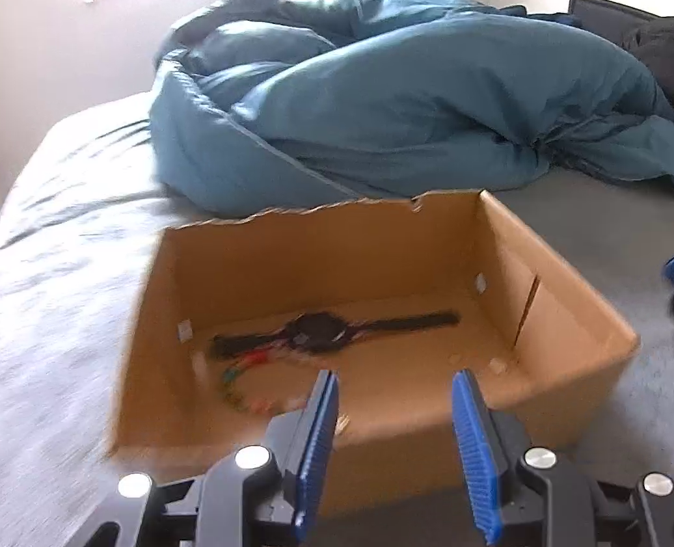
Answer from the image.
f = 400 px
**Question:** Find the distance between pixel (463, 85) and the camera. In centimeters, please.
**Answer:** Maybe 49 cm.

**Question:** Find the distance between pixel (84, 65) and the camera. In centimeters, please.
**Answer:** Maybe 135 cm.

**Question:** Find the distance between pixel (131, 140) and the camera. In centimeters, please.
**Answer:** Maybe 77 cm.

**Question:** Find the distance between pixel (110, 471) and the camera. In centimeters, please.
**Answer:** Maybe 24 cm.

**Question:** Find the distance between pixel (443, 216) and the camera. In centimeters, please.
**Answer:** Maybe 37 cm.

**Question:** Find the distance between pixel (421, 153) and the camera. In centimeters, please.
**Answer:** Maybe 54 cm.

